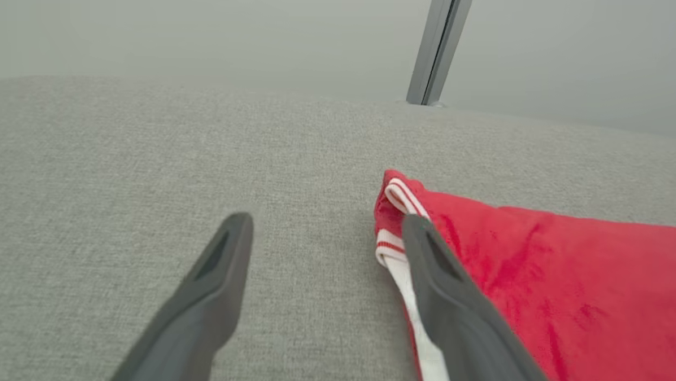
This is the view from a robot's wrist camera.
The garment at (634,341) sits 157 millimeters from the camera.
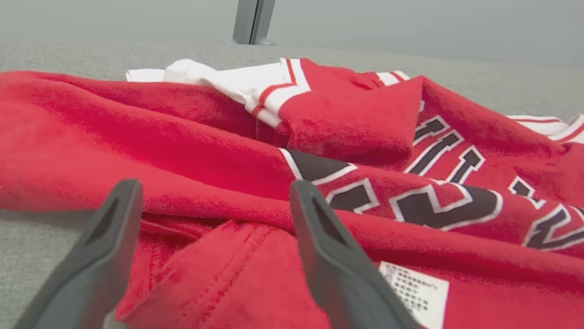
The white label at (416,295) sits 161 millimeters from the camera.
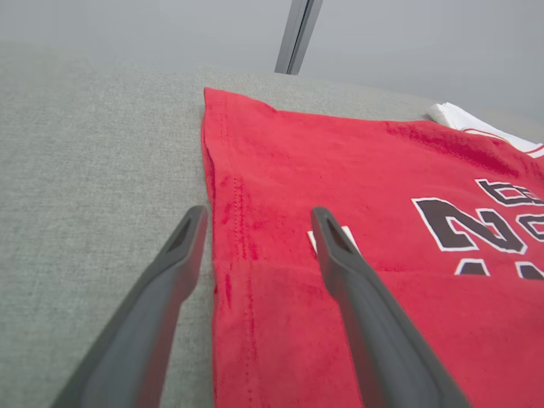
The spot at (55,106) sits 198 millimeters from the camera.
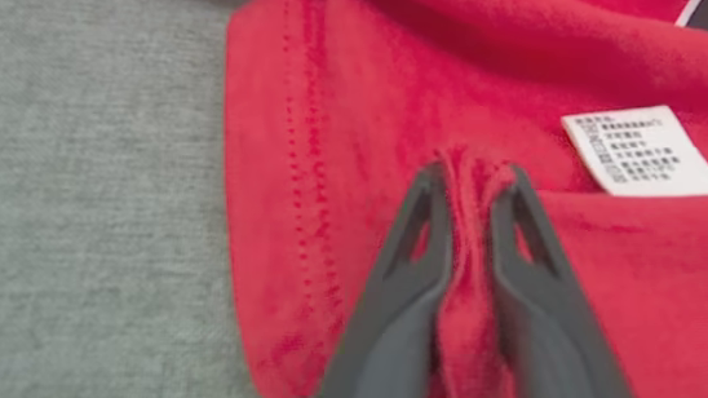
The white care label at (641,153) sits 130 millimeters from the camera.
